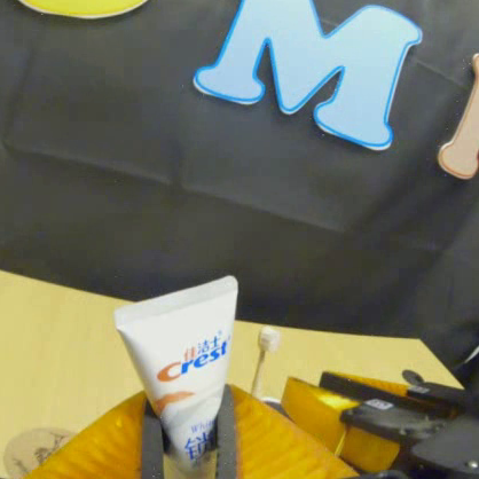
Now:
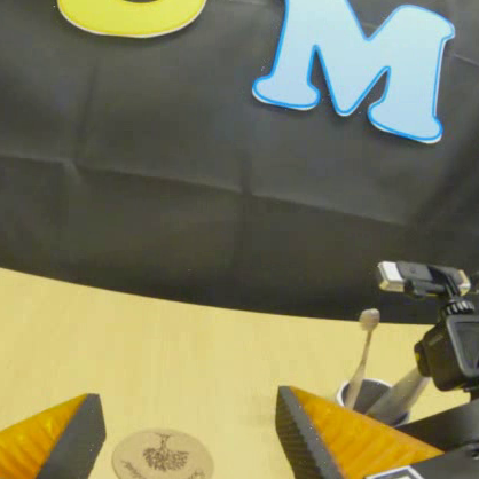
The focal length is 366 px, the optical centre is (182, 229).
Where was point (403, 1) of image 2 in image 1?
[371, 2]
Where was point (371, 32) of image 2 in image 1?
[330, 30]
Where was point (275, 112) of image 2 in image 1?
[215, 104]
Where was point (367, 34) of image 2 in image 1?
[325, 32]
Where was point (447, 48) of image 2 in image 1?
[410, 54]
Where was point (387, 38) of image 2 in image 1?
[346, 37]
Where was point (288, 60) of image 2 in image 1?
[235, 51]
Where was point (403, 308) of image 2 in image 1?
[333, 318]
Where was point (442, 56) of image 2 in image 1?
[403, 61]
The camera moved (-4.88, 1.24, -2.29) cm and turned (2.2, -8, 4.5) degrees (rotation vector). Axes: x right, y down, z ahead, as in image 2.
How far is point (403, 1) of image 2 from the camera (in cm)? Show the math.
In image 1: (371, 2)
Lens distortion: too large to triangulate
Estimated depth: about 53.6 cm
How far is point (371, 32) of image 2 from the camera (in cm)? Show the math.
In image 1: (330, 30)
Lens distortion: too large to triangulate
Estimated depth: about 57.0 cm
